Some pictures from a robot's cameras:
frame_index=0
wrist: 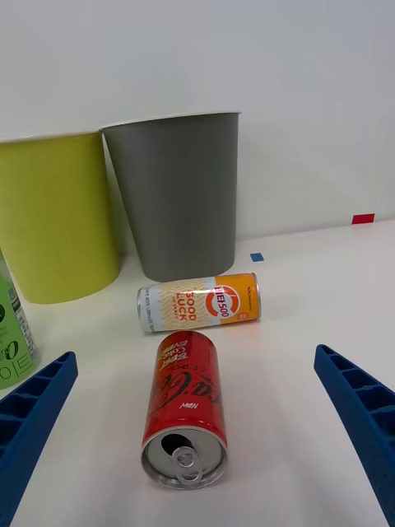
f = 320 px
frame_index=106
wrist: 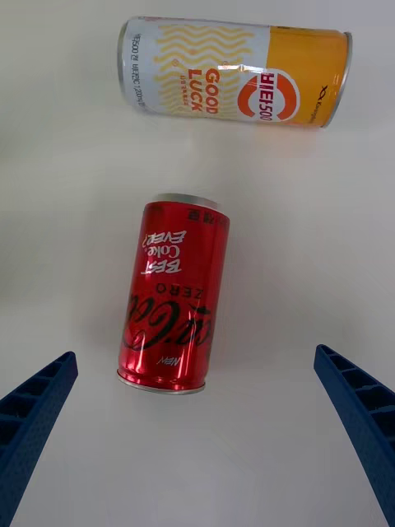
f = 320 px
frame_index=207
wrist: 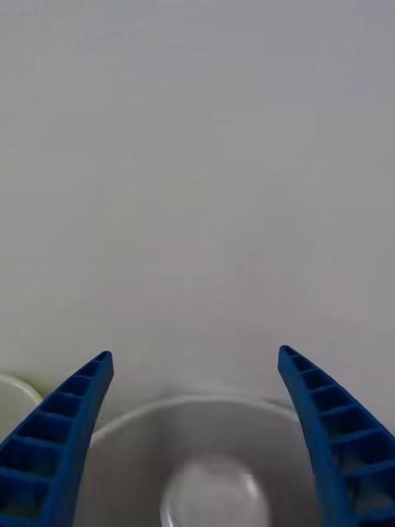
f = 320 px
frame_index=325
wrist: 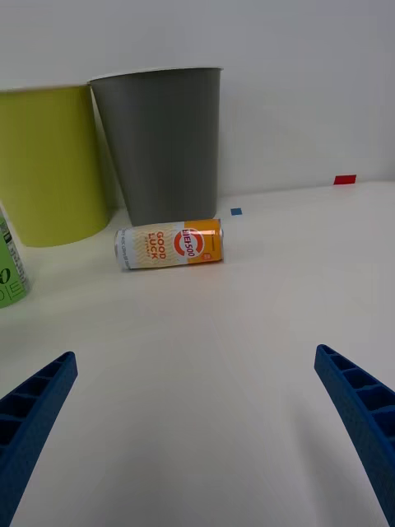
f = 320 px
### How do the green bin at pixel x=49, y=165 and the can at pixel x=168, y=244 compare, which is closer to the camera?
can

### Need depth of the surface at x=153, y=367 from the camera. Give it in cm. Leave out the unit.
26.3

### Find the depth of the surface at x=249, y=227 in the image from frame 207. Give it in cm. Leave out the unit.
19.9

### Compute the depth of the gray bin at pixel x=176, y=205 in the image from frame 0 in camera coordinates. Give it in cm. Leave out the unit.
43.8

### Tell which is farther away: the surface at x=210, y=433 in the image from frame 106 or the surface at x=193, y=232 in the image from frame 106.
surface at x=210, y=433 in the image from frame 106

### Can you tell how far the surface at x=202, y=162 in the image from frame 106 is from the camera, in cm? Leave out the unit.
22.9

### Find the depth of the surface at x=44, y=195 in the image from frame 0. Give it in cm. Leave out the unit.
41.2

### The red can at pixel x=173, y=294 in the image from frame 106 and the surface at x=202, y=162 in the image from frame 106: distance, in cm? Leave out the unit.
10.8

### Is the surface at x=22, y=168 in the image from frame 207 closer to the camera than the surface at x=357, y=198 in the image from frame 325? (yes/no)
yes

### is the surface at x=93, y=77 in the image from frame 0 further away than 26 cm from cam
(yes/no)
yes

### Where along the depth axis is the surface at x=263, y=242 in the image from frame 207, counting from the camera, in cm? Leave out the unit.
20.1

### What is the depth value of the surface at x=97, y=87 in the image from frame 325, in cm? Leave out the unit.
44.6

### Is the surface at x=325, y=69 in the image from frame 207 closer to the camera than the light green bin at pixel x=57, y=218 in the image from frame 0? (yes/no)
yes

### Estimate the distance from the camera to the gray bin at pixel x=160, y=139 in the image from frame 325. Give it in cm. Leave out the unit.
45.7

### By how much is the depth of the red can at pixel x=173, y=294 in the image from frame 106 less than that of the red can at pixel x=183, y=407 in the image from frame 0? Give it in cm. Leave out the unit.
2.7

